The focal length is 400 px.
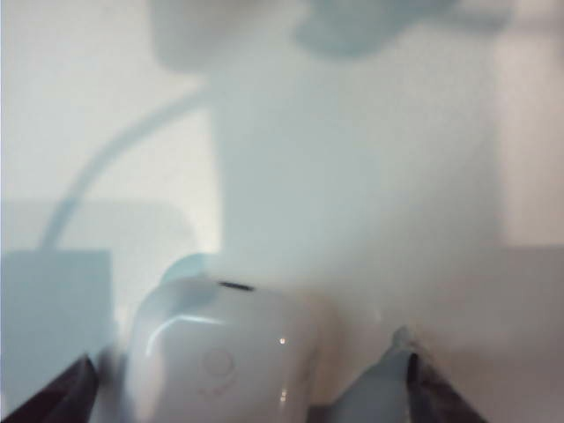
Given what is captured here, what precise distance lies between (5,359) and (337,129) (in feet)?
0.330

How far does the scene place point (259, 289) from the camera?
0.313 feet

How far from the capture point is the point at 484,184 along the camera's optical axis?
90mm

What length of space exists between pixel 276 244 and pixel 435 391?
4.6cm

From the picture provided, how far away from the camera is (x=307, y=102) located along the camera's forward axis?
0.087m

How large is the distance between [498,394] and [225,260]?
76 millimetres

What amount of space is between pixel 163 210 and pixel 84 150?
0.072 feet

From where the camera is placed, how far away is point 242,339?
0.084 m

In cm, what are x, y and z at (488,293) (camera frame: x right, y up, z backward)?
(4.7, -1.9, -9.5)

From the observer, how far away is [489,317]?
96 millimetres

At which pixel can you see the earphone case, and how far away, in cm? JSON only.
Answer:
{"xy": [221, 353], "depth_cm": 8.4}

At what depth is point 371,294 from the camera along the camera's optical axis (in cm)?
9.5

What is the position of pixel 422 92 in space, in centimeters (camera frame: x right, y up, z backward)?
(2.9, 2.6, -8.7)

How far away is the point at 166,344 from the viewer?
0.084 meters

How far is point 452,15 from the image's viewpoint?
84mm
